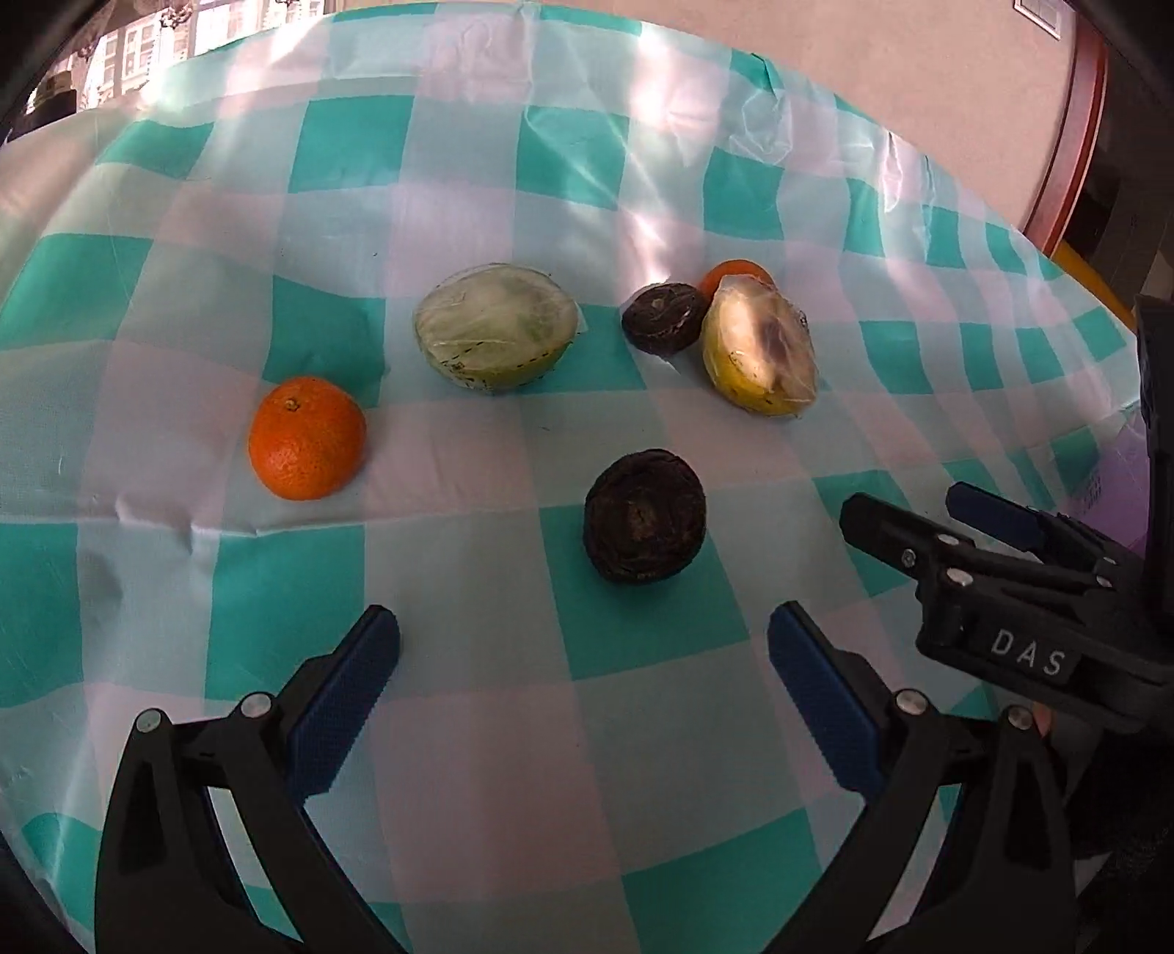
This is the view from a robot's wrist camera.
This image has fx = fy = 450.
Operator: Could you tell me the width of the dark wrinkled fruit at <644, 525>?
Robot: ~3.5 cm
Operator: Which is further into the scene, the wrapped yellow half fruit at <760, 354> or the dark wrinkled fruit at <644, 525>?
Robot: the wrapped yellow half fruit
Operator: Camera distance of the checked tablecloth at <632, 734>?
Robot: ~10.6 cm
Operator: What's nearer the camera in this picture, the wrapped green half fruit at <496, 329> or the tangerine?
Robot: the tangerine
